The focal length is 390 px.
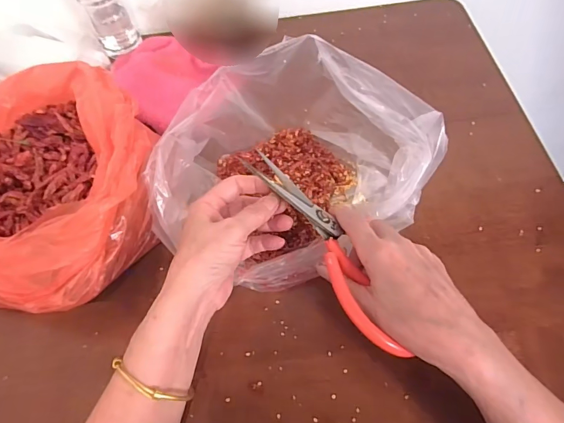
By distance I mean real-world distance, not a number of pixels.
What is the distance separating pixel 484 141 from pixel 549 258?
154 mm

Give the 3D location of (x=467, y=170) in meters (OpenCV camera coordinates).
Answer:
(0.213, -0.048, 0.454)

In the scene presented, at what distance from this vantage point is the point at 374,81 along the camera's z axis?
360mm

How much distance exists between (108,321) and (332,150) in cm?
30.2

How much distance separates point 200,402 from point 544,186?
0.415 metres

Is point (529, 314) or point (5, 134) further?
point (5, 134)

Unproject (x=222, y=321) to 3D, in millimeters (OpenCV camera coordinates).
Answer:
(-57, 106, 377)

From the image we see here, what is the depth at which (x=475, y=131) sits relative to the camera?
47.3cm

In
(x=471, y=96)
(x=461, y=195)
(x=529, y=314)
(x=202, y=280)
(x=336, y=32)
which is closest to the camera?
(x=202, y=280)

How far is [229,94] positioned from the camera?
38.6 cm

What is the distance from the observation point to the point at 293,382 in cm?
34.6

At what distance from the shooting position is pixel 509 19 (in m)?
1.143

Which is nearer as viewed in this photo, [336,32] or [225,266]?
[225,266]

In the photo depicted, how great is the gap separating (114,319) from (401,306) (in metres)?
0.274

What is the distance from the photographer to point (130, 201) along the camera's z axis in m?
0.362

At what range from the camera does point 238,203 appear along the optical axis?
0.364m

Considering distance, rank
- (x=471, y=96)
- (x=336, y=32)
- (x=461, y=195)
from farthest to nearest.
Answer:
(x=336, y=32) → (x=471, y=96) → (x=461, y=195)

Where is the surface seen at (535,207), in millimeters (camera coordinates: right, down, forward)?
(271, -4, 421)

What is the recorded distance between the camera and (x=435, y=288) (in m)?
0.282

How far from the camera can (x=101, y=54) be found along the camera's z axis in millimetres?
544

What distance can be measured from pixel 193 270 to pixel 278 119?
0.229 metres

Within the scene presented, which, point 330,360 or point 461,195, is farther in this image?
point 461,195

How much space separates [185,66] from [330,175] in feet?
0.855
